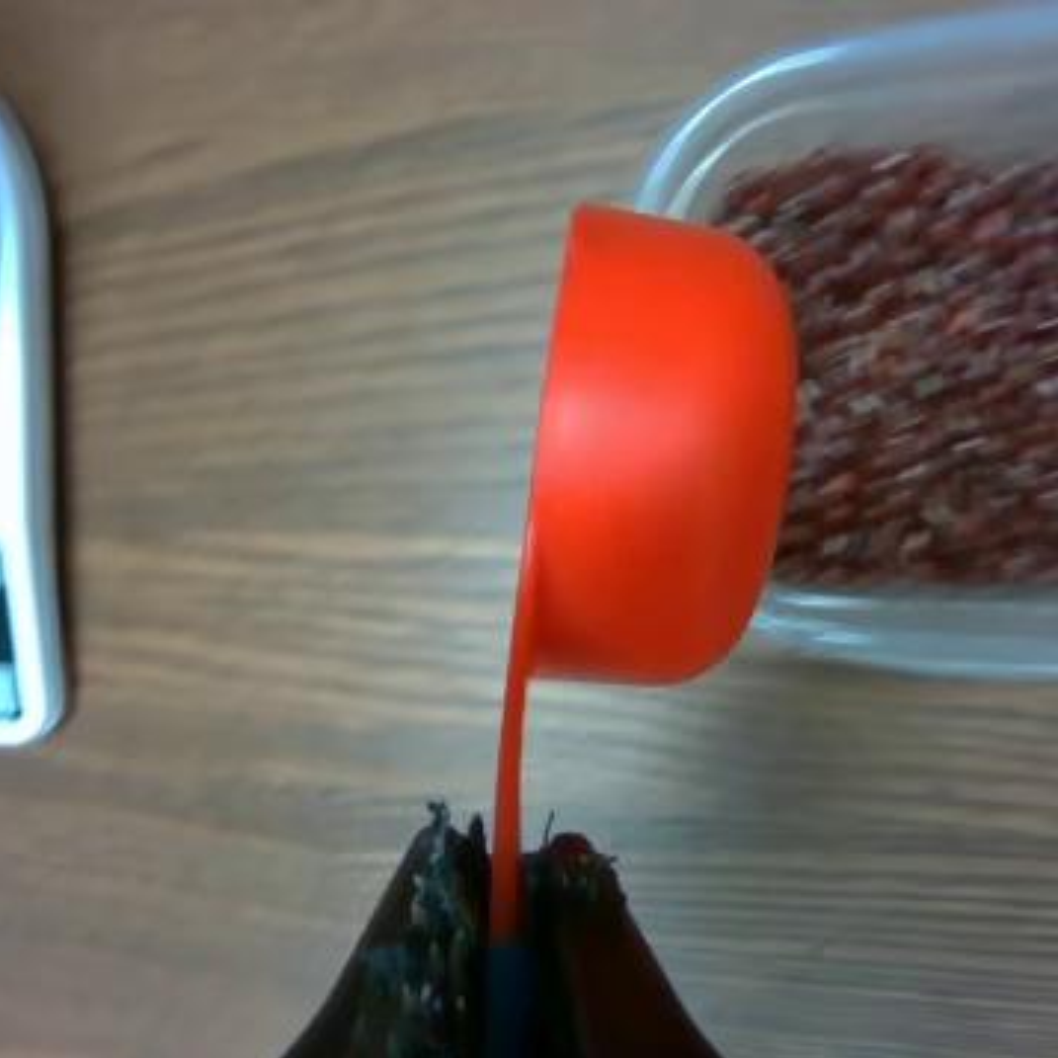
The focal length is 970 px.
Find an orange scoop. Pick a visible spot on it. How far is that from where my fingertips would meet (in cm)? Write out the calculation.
Where the fingertips would meet: pixel (529, 882), depth ≈ 9.5 cm
Orange scoop: pixel (635, 502), depth ≈ 10.1 cm
Forward = object depth - fingertip depth = 10.1 - 9.5 = 0.6 cm
Right of the fingertips ≈ 1.1 cm
Down from the fingertips ≈ -3.8 cm
Straight-line distance = sqrt(forward^2 + right^2 + down^2) = sqrt(0.6^2 + 1.1^2 + (-3.8)^2) = 4.0 cm
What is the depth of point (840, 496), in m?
0.20
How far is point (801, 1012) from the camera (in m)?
0.25
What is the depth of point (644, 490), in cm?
10.0
